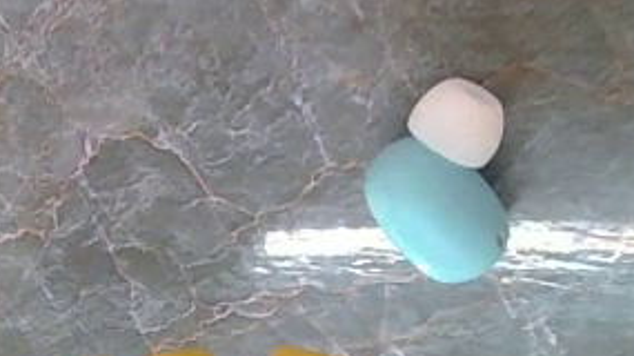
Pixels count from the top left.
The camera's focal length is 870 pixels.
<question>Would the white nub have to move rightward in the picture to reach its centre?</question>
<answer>no</answer>
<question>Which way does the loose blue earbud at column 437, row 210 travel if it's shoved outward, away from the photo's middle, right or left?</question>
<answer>right</answer>
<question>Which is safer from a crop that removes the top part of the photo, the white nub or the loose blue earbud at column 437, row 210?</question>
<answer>the loose blue earbud</answer>
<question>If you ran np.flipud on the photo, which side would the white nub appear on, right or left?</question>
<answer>right</answer>
